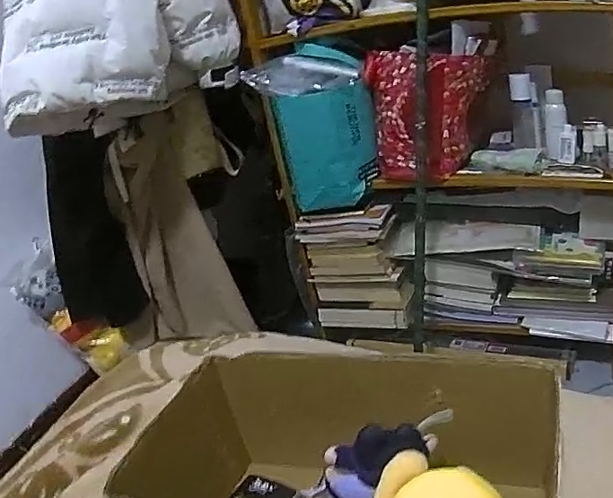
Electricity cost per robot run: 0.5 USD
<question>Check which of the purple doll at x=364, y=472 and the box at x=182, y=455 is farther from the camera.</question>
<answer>The box</answer>
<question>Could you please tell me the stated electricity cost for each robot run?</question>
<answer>The stated electricity cost is 0.5 USD per robot run.</answer>
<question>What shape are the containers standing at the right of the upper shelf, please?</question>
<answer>Mostly upright cylinders.</answer>
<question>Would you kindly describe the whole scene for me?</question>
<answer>An open cardboard box holding a few soft, colourful items sits on a surface covered with a tan patterned cloth. Behind it are wooden shelves with stacks of books and papers, a teal bag, a red patterned bag and several bottles. On the left, a white puffer jacket and other clothes are hanging up.</answer>
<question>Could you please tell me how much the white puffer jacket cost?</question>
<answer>Can't tell from the photo.</answer>
